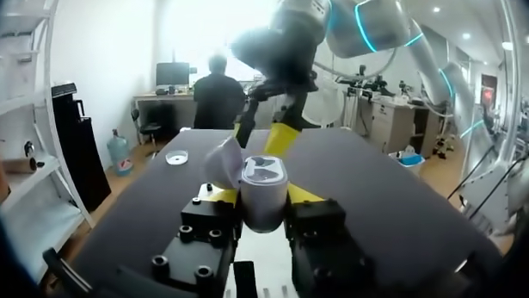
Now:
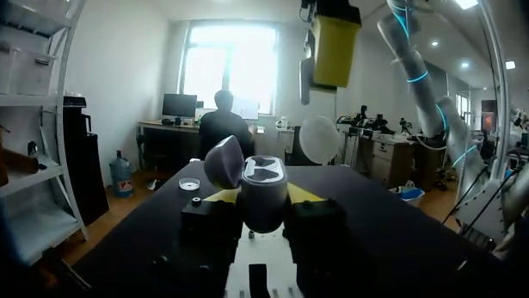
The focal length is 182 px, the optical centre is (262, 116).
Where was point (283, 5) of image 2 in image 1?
out of view
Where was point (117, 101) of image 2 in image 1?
[108, 78]
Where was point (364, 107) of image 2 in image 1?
[362, 67]
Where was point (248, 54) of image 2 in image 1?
[240, 15]
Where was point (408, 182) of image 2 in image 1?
[408, 147]
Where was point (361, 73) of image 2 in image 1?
hidden
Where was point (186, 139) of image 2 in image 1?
[181, 107]
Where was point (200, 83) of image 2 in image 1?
[194, 47]
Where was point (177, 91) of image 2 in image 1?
[170, 59]
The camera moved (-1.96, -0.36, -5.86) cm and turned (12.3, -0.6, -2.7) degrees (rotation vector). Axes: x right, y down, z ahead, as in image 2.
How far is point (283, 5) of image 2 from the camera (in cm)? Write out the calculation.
In image 1: out of view, so can't triangulate
Depth by eye ≈ 237.0 cm
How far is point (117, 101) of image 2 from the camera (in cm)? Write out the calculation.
In image 1: (108, 78)
Lens distortion: too large to triangulate
Depth by eye ≈ 165.2 cm
